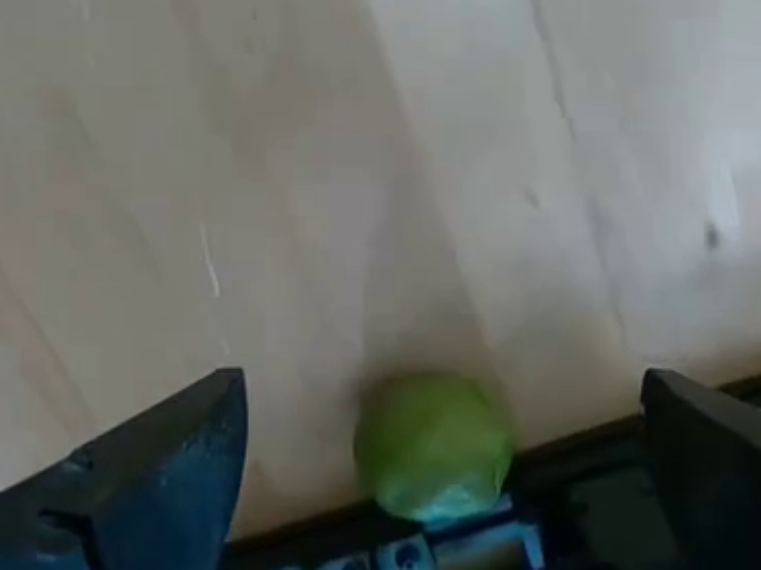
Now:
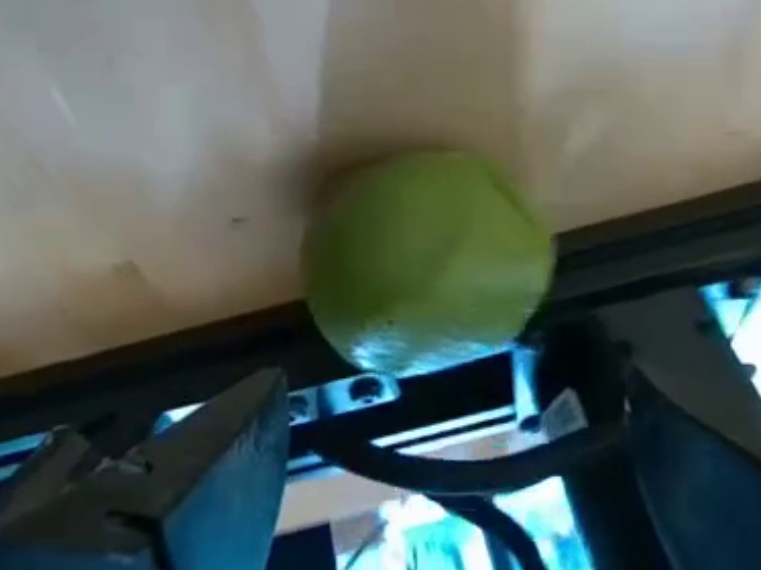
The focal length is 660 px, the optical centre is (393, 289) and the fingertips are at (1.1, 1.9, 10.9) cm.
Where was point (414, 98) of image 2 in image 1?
[418, 346]
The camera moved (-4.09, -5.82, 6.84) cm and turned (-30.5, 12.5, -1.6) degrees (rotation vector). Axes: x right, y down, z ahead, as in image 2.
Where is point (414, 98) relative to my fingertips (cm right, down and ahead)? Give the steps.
Same point in image 1: (418, 346)
Lens distortion: small
With the camera's turn undone = (418, 346) rotated by (30.5, -12.5, 1.6) degrees = (268, -32)
Parallax in x = 268 − 414 = -146 px
Pixels from centre = 268 − 393 = -125 px
Depth = (focal length × move right − pixels from centre × move ahead) / parallax = (660 × (-4.09) − (-125) × 6.84) / (-146) = (-2699.4 − (-855)) / (-146) = -1844.4 / (-146) = 12.6 cm
Right of the camera = (x − centre x) × depth / focal length = (414 − 393) × 12.6 / 660 = 0.4 cm
Down from the camera = (y − centre y) × depth / focal length = (98 − 289) × 12.6 / 660 = -3.6 cm
Offset = (right, down, depth) − fingertips = (0.4, -3.6, 12.6) − (1.1, 1.9, 10.9) = (-0.7, -5.5, 1.7) cm
If I closed now, would that point be between the fingertips? no
